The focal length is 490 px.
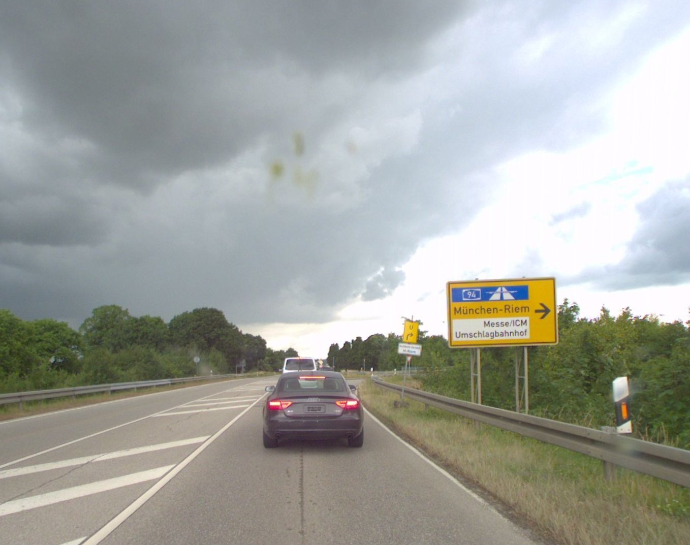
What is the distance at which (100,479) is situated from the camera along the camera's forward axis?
19.5 ft

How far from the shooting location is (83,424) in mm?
11994

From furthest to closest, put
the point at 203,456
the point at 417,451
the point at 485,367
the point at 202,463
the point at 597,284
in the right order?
the point at 485,367 > the point at 597,284 > the point at 417,451 > the point at 203,456 > the point at 202,463

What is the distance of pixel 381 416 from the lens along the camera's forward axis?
533 inches

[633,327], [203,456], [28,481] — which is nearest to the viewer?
[28,481]

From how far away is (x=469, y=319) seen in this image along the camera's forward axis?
1158 centimetres

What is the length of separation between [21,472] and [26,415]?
978 centimetres

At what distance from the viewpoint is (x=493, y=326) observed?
11.4m

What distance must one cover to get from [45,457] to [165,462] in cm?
225

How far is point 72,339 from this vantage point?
63260 millimetres

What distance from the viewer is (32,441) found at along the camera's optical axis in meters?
9.20

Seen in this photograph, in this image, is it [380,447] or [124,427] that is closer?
[380,447]

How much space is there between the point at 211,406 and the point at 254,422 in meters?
6.14

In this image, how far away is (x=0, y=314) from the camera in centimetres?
4992

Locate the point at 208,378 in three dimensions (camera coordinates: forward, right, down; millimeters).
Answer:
(48703, -14255, 10690)

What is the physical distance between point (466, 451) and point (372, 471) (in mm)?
1564

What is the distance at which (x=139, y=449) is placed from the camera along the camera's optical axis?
819 cm

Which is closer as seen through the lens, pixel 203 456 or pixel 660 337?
pixel 203 456

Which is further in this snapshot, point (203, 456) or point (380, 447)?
point (380, 447)

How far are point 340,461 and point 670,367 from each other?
4.77m

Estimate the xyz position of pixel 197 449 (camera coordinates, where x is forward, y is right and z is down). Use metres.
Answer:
(8.25, -2.66, 3.12)

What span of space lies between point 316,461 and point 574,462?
351 centimetres

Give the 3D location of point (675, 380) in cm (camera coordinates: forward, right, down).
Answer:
(735, 456, 155)
